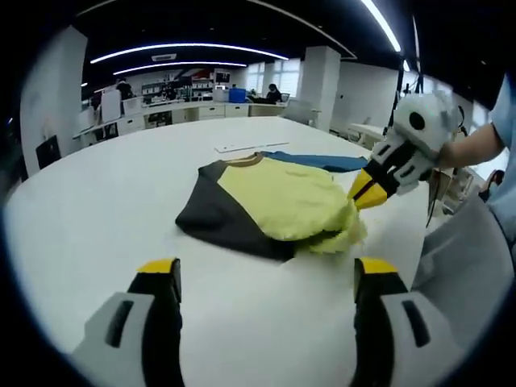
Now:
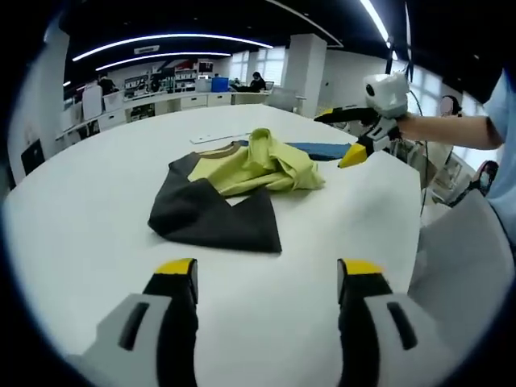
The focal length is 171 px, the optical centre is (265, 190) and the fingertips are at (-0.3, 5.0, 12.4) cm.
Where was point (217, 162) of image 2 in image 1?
[243, 170]
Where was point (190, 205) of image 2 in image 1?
[220, 208]
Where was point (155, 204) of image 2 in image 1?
[186, 205]
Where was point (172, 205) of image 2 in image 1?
[203, 207]
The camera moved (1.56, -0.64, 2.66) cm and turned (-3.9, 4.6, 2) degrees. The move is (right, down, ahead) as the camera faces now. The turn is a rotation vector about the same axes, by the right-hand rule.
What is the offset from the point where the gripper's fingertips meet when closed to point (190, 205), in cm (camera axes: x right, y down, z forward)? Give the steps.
Match in image 1: (220, 208)
Lens distortion: too large to triangulate
Estimated depth ≈ 22.4 cm
Right of the camera ≈ -10.6 cm
Down from the camera ≈ 2.1 cm
Offset = (right, down, depth) − fingertips = (-10.6, 2.1, 22.4) − (-0.3, 5.0, 12.4) = (-10.3, -2.9, 10.0) cm
If I closed now, would that point be between the fingertips? no
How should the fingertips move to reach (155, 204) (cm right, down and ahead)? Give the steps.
Match in image 1: (186, 205)
Lens distortion: too large to triangulate
Estimated depth ≈ 20.5 cm
Right of the camera ≈ -15.7 cm
Down from the camera ≈ 2.0 cm
Offset = (right, down, depth) − fingertips = (-15.7, 2.0, 20.5) − (-0.3, 5.0, 12.4) = (-15.4, -3.0, 8.1) cm
If I closed now, would that point be between the fingertips? no
